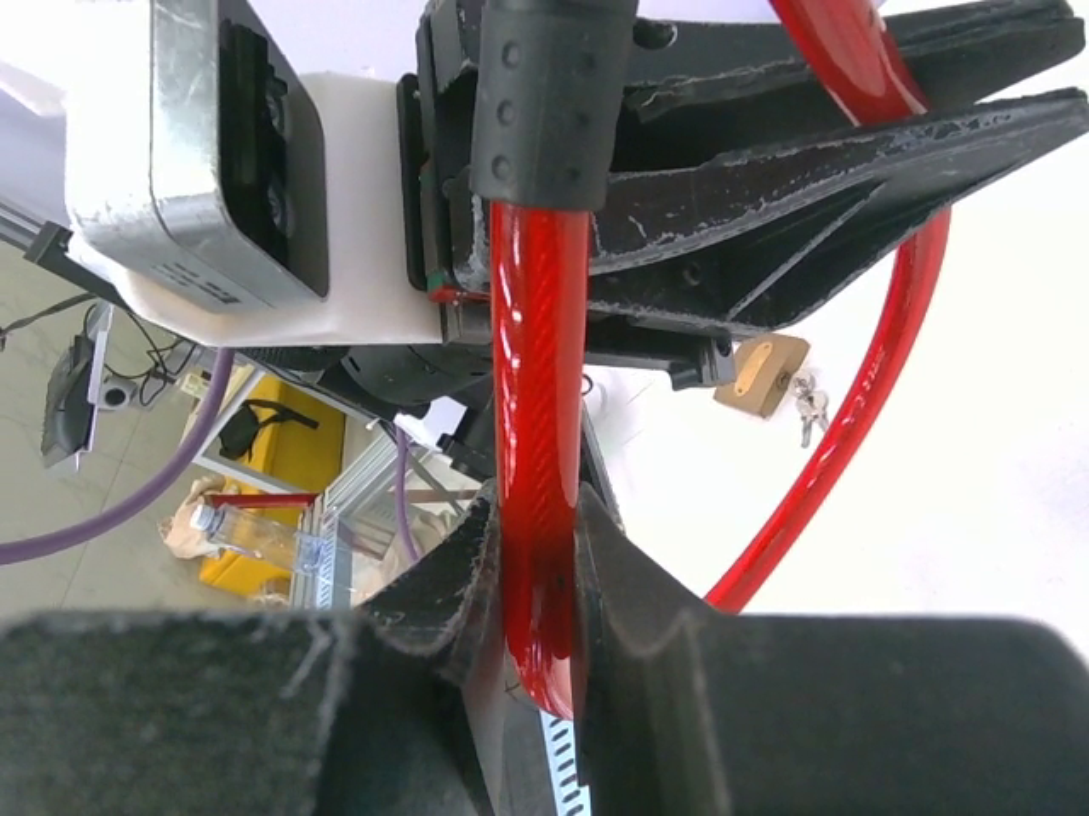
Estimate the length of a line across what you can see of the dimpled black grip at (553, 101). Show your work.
Real span ≈ 1.9 cm
Opposite edges: (476, 95), (619, 107)
Apparent span = √((619 − 476)² + (107 − 95)²) = 144 px
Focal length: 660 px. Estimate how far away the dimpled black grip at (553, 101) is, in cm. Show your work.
Distance from the camera = focal length × real span ÷ apparent span = 660 × 1.9 ÷ 144 = 8.7 cm
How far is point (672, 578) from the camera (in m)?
0.088
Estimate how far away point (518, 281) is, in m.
0.093
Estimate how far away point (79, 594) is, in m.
2.248
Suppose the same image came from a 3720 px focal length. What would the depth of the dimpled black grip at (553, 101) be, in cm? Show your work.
Distance from the camera = focal length × real span ÷ apparent span = 3720 × 1.9 ÷ 144 = 49.1 cm
